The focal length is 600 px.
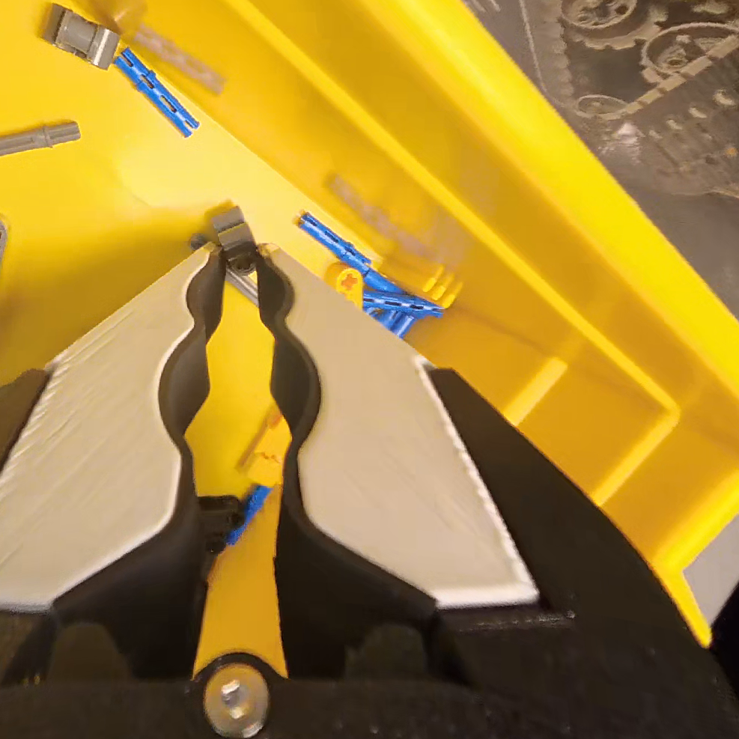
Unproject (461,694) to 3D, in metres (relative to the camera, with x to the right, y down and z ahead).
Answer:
(0.007, 0.027, 0.058)

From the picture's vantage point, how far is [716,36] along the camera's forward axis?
0.10m

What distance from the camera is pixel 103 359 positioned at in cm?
9.0

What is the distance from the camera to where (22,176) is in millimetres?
124

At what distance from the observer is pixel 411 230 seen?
12.4cm

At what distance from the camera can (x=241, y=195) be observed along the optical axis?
5.86 inches

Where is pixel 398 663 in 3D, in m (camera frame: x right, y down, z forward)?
(0.001, 0.027, 0.062)

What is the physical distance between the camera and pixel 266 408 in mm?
179

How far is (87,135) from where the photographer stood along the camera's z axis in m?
0.13

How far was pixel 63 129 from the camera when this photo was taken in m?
0.12

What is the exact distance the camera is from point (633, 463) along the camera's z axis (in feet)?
0.43

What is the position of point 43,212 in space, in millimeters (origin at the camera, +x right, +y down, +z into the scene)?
(-79, -38, 129)
